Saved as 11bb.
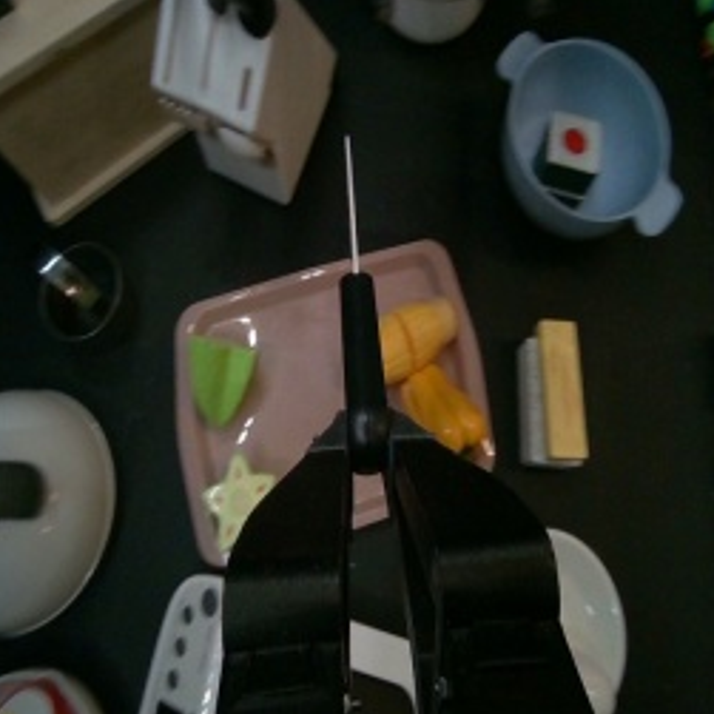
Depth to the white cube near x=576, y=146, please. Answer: Approximately 32.5 centimetres
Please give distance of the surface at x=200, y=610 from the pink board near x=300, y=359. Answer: Approximately 14.4 centimetres
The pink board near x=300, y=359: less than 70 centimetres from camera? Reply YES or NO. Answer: YES
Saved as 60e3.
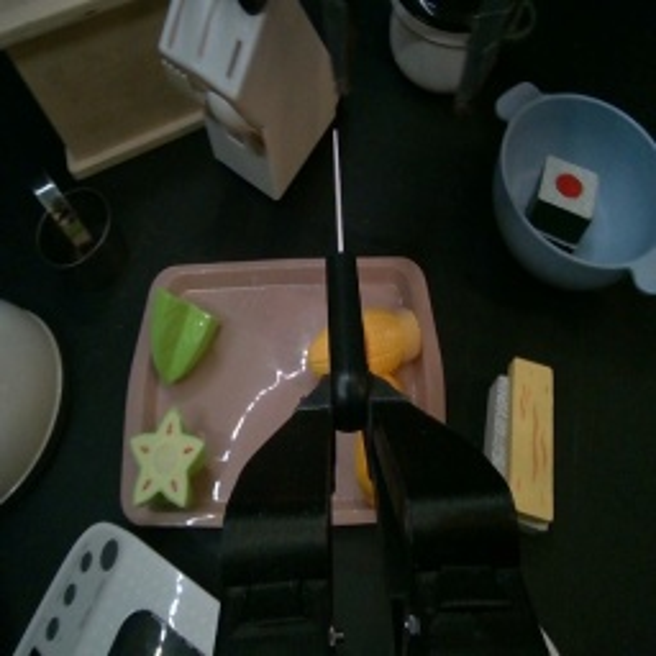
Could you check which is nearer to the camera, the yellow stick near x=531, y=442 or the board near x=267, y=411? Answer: The yellow stick
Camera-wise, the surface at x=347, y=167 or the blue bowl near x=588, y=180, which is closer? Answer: The blue bowl near x=588, y=180
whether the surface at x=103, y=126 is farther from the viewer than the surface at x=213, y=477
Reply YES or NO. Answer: YES
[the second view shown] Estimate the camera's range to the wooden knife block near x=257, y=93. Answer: Approximately 26.4 centimetres
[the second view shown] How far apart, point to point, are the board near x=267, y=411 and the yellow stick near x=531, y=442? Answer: Approximately 17.4 centimetres
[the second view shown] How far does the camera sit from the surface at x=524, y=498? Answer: Approximately 23.6 centimetres
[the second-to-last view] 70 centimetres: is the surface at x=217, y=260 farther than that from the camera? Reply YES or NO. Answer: NO
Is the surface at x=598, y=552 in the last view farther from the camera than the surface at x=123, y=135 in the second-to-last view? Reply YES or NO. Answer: NO
